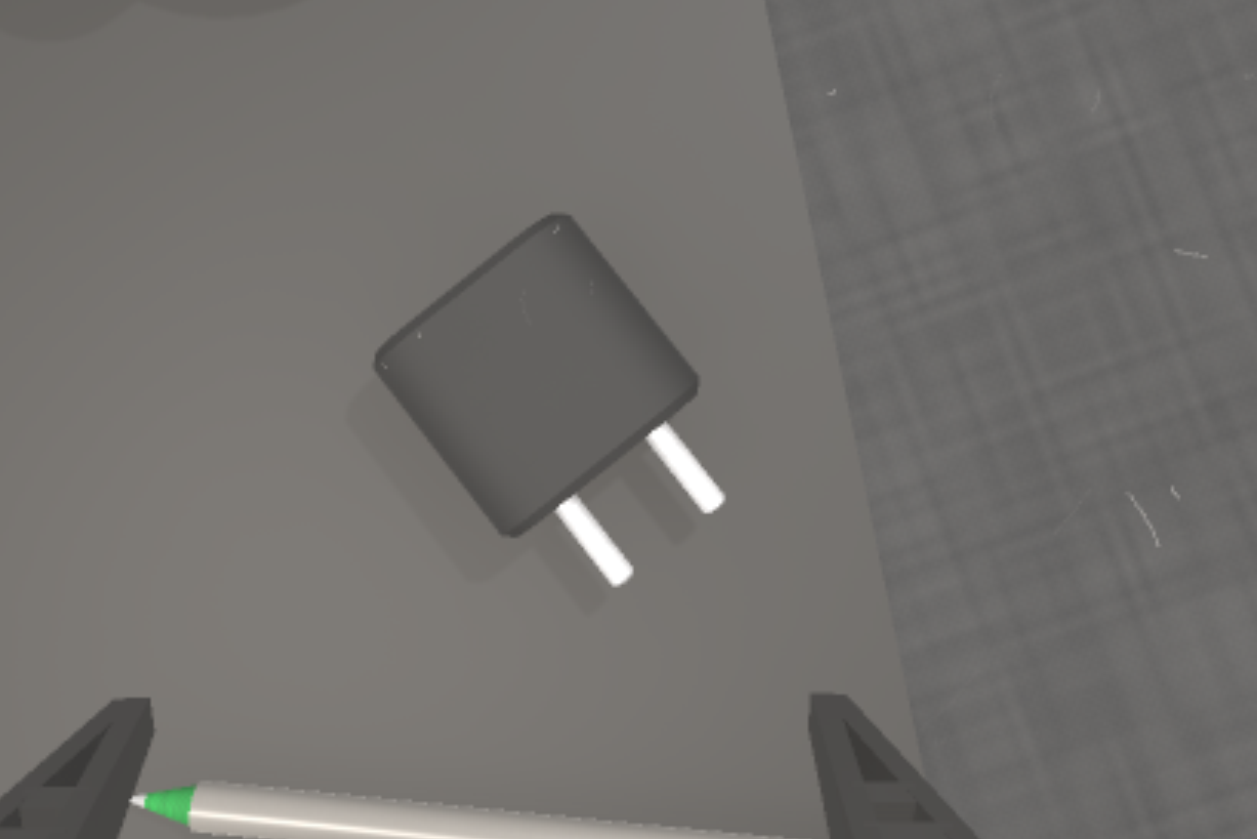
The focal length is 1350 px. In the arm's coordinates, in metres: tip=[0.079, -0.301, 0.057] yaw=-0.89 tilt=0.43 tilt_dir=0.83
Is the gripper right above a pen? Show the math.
Pen: at (502, 837)
Going straight down, the gripper lands at: (555, 557)
Error right in the picture ≈ -0.007 m
Error up in the picture ≈ -0.044 m
Picture right, in the arm's axes = (cos(yaw), sin(yaw)) = (cos(-0.89), sin(-0.89)) = (0.629, -0.777)
Picture up, in the arm's axes = (-sin(yaw), cos(yaw)) = (0.777, 0.629)
Move = error right · picture right + error up · picture up = -0.007 · (0.629, -0.777) + (-0.044) · (0.777, 0.629) = (-0.039, -0.022) m
Goal = tip + move = (0.079, -0.301) + (-0.039, -0.022) = (0.040, -0.323) m
Distance to move = √((-0.039)² + (-0.022)²) = 0.045 m
Lined up (within 0.02 m)? 0.045 ≥ 0.02, so no
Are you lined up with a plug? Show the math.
Plug: at (545, 385)
Going straight down, the gripper lands at: (555, 557)
Error right in the picture ≈ 0.000 m
Error up in the picture ≈ 0.031 m
Picture right, in the arm's axes = (cos(yaw), sin(yaw)) = (cos(-0.89), sin(-0.89)) = (0.629, -0.777)
Picture up, in the arm's axes = (-sin(yaw), cos(yaw)) = (0.777, 0.629)
Move = error right · picture right + error up · picture up = 0.000 · (0.629, -0.777) + 0.031 · (0.777, 0.629) = (0.024, 0.019) m
Goal = tip + move = (0.079, -0.301) + (0.024, 0.019) = (0.103, -0.282) m
Distance to move = √(0.024² + 0.019²) = 0.031 m
Lined up (within 0.02 m)? 0.031 ≥ 0.02, so no
